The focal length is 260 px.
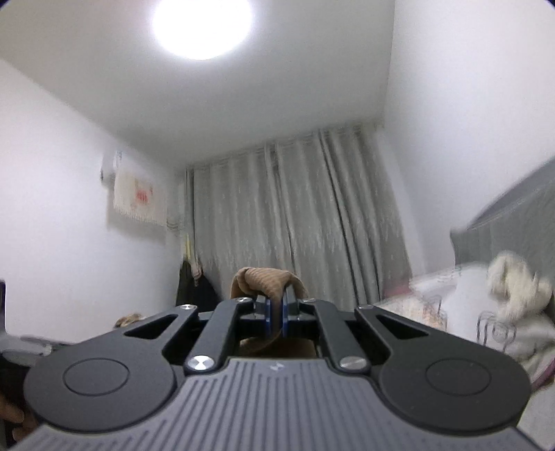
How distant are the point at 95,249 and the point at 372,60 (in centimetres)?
291.8

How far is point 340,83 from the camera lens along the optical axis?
2095 mm

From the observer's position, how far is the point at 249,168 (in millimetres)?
3058

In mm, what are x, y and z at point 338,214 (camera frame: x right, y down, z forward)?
(613, -126, 2637)

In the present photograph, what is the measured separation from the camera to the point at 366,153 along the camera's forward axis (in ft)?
9.032

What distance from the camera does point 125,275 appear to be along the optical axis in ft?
6.901

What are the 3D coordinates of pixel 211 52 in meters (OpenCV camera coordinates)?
(-0.517, -1.311, 1.573)

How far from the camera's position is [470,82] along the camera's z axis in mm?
885

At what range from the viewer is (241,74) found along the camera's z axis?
1873 millimetres

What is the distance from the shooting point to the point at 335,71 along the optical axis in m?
1.938

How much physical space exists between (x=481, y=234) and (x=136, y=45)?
2.551 metres

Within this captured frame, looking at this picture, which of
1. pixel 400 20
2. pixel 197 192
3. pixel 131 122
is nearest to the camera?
pixel 400 20

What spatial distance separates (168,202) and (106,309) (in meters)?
1.579

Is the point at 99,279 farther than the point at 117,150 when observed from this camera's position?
No

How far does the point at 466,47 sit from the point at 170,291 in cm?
331.4

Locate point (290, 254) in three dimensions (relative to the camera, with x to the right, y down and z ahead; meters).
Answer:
(0.112, 0.288, 2.668)

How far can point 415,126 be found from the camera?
1.850 metres

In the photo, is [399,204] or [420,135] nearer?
[420,135]

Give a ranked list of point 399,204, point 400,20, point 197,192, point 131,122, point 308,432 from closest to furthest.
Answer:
point 308,432
point 400,20
point 131,122
point 399,204
point 197,192

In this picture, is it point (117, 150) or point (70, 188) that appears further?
point (117, 150)

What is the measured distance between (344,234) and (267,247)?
828mm

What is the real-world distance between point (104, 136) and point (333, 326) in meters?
2.870

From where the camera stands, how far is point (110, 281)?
6.239 feet
